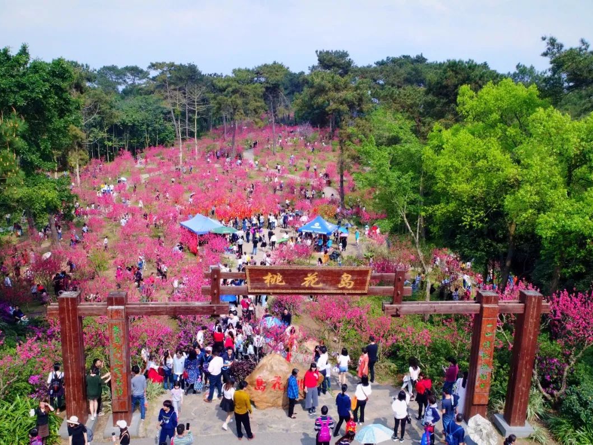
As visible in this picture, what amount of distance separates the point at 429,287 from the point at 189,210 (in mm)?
14935

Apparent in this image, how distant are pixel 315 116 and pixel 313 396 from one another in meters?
44.6

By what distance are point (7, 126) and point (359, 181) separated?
12.9 meters

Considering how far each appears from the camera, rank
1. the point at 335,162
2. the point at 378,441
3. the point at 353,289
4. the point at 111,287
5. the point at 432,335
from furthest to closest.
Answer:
the point at 335,162 → the point at 111,287 → the point at 432,335 → the point at 353,289 → the point at 378,441

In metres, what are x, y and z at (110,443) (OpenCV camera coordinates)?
(-3.55, 4.22, 8.95)

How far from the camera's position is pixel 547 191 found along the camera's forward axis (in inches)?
535

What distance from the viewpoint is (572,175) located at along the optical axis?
45.7 ft

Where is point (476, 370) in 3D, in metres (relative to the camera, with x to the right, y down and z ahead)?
(3.58, 2.95, 9.40)

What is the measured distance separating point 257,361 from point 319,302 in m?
3.26

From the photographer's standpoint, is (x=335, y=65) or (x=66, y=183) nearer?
(x=66, y=183)

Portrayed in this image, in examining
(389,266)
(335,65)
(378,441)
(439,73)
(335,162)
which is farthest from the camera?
(335,65)

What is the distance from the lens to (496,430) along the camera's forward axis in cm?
981

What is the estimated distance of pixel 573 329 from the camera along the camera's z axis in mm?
10436

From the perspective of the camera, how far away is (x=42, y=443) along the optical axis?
8145 millimetres

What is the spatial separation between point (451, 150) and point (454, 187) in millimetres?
1613

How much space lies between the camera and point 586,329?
34.0 feet

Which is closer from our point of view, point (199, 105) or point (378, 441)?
point (378, 441)

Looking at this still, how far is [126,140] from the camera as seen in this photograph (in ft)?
161

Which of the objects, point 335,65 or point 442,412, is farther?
point 335,65

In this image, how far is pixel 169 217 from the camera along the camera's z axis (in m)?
25.0

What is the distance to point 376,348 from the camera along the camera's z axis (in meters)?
11.2

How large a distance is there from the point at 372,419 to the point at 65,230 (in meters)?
22.0

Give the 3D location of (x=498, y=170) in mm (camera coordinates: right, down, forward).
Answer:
(6933, -1785, 16198)
